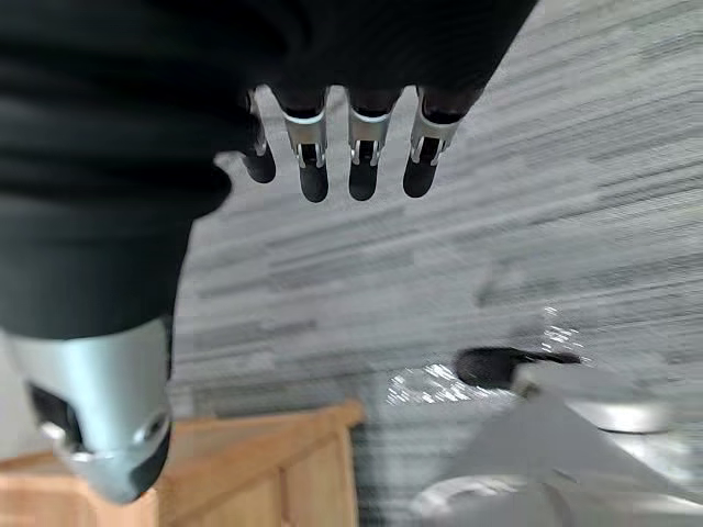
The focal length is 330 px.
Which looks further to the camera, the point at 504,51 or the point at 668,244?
the point at 668,244

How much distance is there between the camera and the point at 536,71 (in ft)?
2.031

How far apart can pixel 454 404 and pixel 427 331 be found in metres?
0.139

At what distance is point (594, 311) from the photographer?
553mm

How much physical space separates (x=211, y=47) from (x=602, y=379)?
0.318 metres

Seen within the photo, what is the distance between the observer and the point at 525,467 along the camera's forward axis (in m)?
0.132

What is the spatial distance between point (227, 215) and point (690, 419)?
981 mm

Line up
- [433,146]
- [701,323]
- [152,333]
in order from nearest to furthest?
[152,333] → [433,146] → [701,323]

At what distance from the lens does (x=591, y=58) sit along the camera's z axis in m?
0.590

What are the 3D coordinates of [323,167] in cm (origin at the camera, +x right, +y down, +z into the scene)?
(-0.9, -5.3, 16.1)

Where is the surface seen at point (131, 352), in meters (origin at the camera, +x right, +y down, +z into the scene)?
(-0.039, 0.014, 0.061)

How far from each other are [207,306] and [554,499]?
85.7cm

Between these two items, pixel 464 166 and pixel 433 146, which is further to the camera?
pixel 464 166

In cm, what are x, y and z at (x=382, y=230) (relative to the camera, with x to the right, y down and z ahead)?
(8.4, -9.8, 69.6)

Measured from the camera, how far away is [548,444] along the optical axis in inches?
5.84

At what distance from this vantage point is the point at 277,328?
0.763 metres

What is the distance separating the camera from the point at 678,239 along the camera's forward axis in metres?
0.524

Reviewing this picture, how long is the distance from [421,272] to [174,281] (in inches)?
24.55

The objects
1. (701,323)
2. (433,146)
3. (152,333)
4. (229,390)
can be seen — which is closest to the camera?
(152,333)

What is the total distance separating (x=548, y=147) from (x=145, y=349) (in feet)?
2.364

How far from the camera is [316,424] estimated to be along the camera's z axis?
19.83 inches

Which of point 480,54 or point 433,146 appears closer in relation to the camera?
point 480,54

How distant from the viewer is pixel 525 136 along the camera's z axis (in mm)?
615
